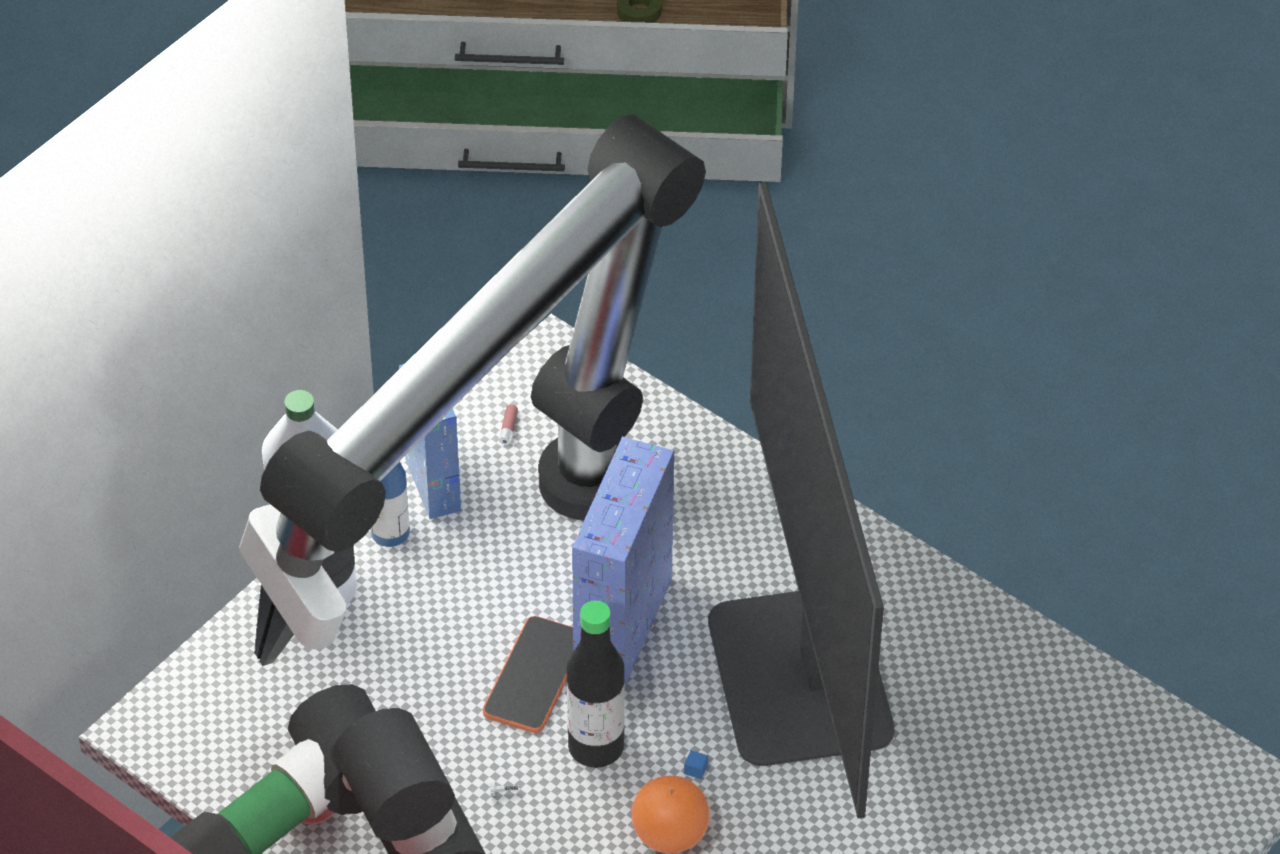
**Between the monitor near (x=834, y=614) and the bottle near (x=595, y=692), what's the distance (m)?**
0.29

**I'm checking: the spot at pixel (x=1237, y=817) further than 8.5 m from the camera? True or false?**
false

**Find the depth of the phone near (x=531, y=676). In m, please.**
4.07

